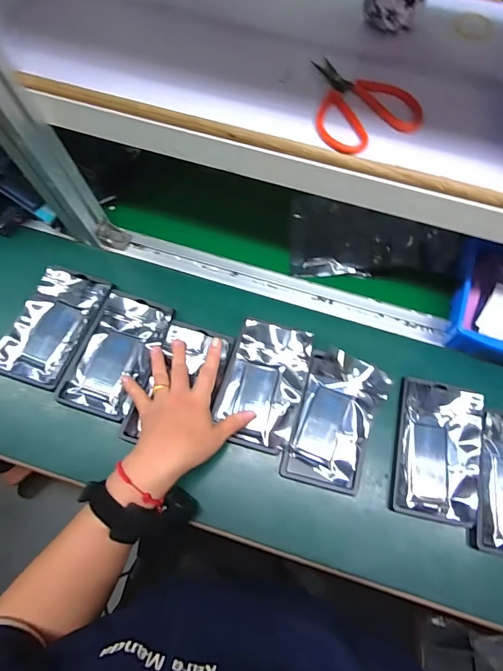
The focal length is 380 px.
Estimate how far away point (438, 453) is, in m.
0.448
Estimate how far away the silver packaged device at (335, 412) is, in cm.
46.8
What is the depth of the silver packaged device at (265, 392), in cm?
47.4
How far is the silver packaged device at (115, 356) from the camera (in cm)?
48.6
